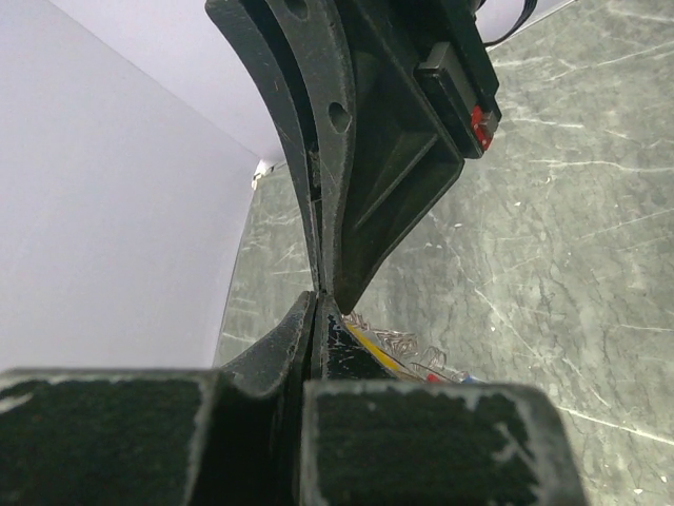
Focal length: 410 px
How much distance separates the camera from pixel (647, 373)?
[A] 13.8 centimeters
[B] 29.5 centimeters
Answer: [B] 29.5 centimeters
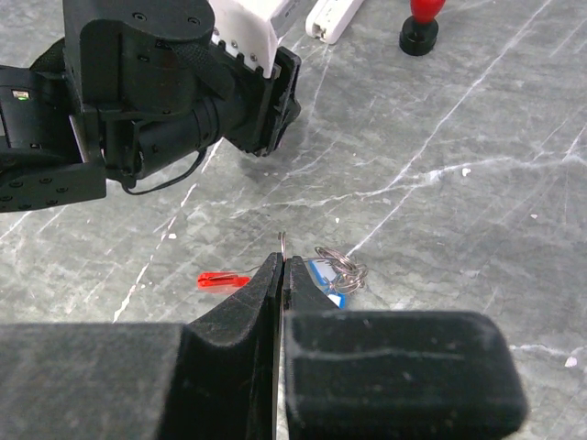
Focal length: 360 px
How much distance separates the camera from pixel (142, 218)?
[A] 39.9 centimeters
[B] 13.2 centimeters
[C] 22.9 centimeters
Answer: [A] 39.9 centimeters
